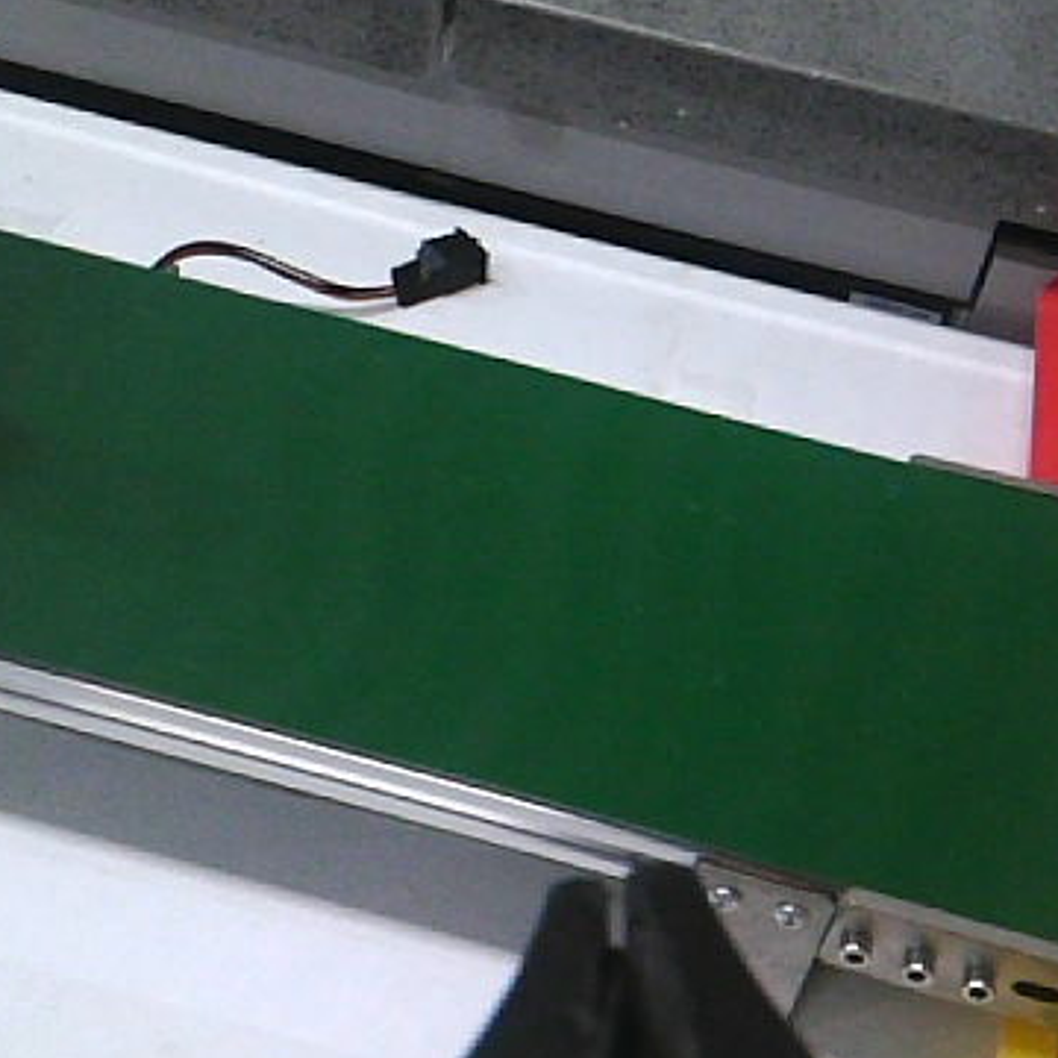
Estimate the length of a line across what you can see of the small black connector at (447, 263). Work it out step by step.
Real size ~ 4.0 cm
Edges: (391, 283), (485, 251)
Apparent size = sqrt((485 - 391)**2 + (283 - 251)**2) = 99 px
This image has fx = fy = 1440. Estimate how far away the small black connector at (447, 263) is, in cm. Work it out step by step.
Distance = focal length * real size / apparent size = 1440 * 4.0 / 99 = 58.2 cm
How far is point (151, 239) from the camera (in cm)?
56.8
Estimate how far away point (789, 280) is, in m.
0.60
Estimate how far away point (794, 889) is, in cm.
32.9
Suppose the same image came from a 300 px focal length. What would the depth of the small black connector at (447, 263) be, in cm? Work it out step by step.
Distance = focal length * real size / apparent size = 300 * 4.0 / 99 = 12.1 cm
